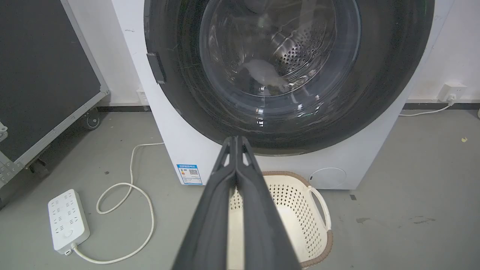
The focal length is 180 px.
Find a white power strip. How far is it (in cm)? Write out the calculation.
Location: (70, 231)
Edges: (50, 227), (85, 217)
Apparent size = √((85 - 50)² + (227 - 217)²) = 36 px
True size ≈ 11.8 cm
Depth = focal length × true size / apparent size = 180 × 11.8 / 36 = 59.0 cm
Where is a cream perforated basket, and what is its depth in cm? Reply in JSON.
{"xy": [309, 230], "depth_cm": 49.5}
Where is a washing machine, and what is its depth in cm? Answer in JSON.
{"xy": [287, 73], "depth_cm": 43.5}
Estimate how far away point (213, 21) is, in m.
0.36
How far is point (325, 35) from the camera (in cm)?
37.1
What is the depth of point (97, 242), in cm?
56.2
